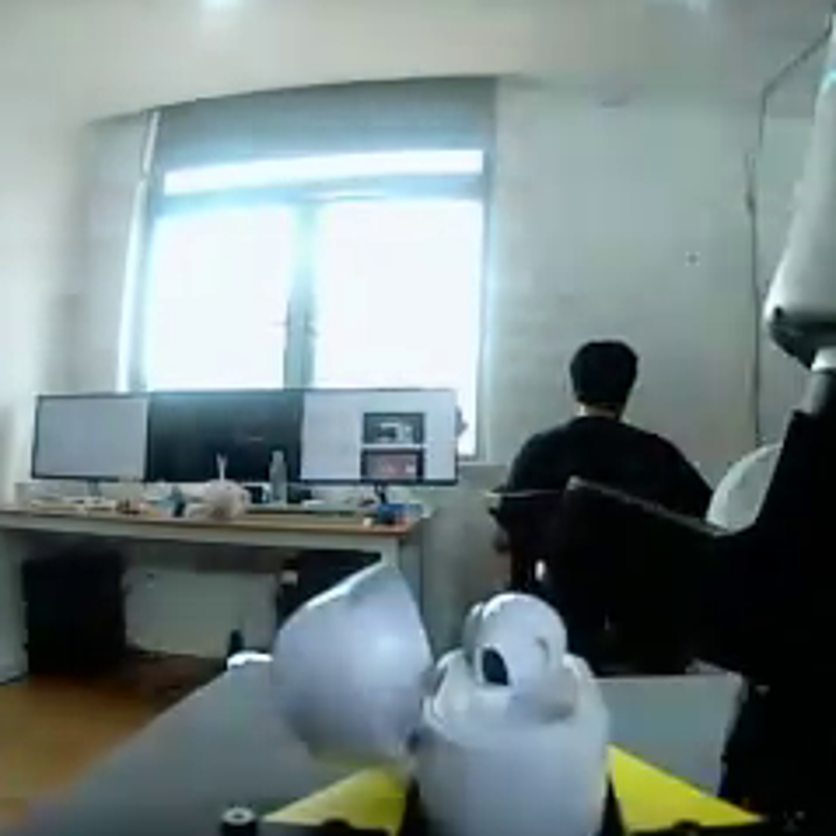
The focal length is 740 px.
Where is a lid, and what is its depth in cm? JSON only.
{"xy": [355, 662], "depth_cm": 9.9}
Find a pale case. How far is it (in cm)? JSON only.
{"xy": [487, 715], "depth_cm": 9.4}
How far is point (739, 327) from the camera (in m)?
2.760
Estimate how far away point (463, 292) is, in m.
2.908
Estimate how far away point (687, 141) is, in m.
2.753
